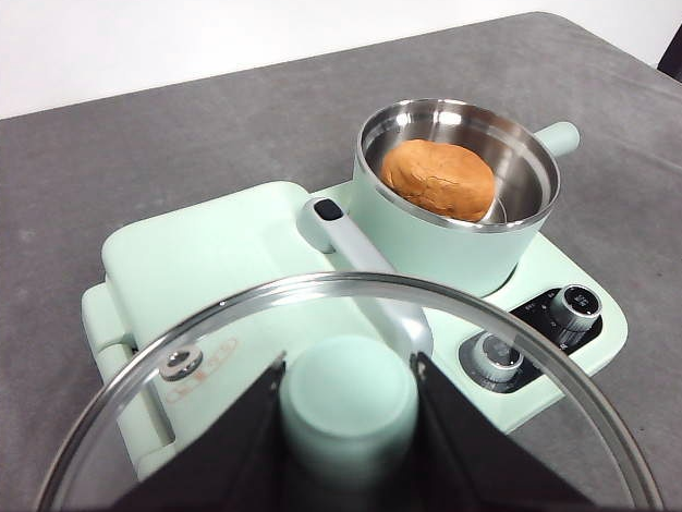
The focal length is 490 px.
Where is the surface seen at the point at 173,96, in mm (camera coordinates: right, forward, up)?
(-213, 637, 204)

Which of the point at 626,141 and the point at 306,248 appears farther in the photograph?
the point at 626,141

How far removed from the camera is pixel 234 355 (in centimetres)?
31.0

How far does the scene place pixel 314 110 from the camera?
2.131 feet

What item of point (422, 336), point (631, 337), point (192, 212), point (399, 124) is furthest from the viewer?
point (631, 337)

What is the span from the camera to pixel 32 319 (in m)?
0.406

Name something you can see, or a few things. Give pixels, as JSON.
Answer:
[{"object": "round clear glass lid", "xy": [352, 318]}]

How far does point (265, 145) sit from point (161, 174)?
0.123 m

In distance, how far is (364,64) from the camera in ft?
2.445

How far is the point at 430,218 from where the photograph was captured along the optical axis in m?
0.333

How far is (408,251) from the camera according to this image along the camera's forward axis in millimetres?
362

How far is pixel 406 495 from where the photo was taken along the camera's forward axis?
0.107 m

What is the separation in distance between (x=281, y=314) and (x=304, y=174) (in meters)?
0.255

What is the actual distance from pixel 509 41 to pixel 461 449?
91.1 centimetres

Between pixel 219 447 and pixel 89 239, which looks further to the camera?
pixel 89 239

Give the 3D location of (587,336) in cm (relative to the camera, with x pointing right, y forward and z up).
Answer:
(19.0, 38.1, -6.2)

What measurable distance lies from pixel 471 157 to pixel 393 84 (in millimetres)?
371

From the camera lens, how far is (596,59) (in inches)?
33.28
